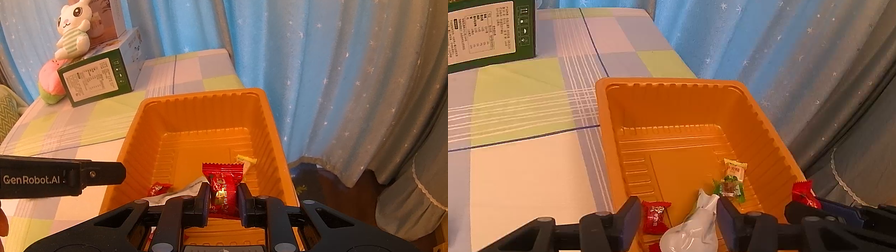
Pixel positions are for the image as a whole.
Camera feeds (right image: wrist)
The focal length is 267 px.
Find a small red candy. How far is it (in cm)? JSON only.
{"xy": [655, 217], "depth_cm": 27.5}
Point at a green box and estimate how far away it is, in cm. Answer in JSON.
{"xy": [478, 33], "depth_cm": 31.2}
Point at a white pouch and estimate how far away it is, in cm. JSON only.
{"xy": [690, 241], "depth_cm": 22.8}
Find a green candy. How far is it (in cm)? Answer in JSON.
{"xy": [730, 189], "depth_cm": 31.2}
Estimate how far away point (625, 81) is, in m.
0.321
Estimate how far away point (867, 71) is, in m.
0.921
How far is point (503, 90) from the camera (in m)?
0.335
